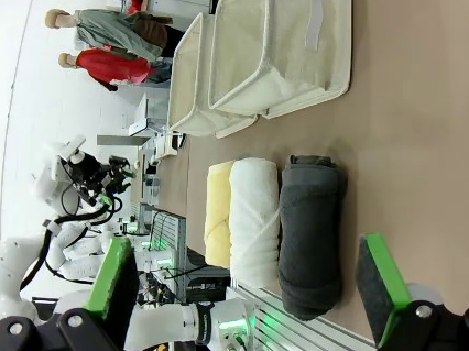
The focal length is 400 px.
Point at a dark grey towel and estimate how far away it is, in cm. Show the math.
Location: (313, 183)
Edges: (282, 237), (337, 239)
Size in pixels = √((337 - 282)² + (239 - 237)²) = 55 px
True size ≈ 7.2 cm
Depth = focal length · true size / size in pixels = 400 · 7.2 / 55 = 52.4 cm
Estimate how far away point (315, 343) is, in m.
0.778
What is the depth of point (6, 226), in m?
4.563
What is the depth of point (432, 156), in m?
0.380
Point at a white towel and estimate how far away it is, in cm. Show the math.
Location: (254, 216)
Edges: (254, 158), (254, 286)
Size in pixels = 286 - 158 = 128 px
True size ≈ 21.2 cm
Depth = focal length · true size / size in pixels = 400 · 21.2 / 128 = 66.2 cm
